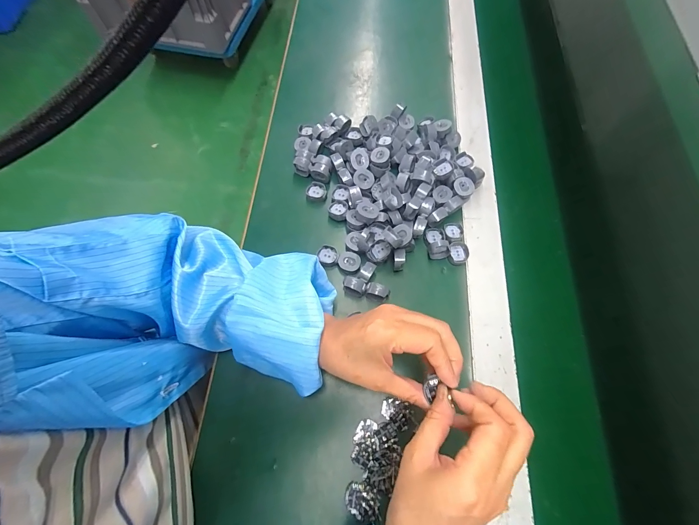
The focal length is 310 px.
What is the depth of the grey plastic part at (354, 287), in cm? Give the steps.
Endpoints: (343, 283), (365, 289)
Real size ≈ 2.9 cm
Apparent size = √((365 - 343)² + (289 - 283)²) = 23 px
Distance from the camera = focal length × real size / apparent size = 310 × 2.9 / 23 = 39.1 cm
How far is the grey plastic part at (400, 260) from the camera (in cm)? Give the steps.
Endpoints: (399, 248), (399, 271)
Real size ≈ 3.0 cm
Apparent size = 271 - 248 = 23 px
Distance from the camera = focal length × real size / apparent size = 310 × 3.0 / 23 = 40.4 cm
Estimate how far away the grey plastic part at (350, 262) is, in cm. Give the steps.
Endpoints: (337, 262), (361, 262)
Real size ≈ 3.0 cm
Apparent size = 361 - 337 = 24 px
Distance from the camera = focal length × real size / apparent size = 310 × 3.0 / 24 = 38.8 cm
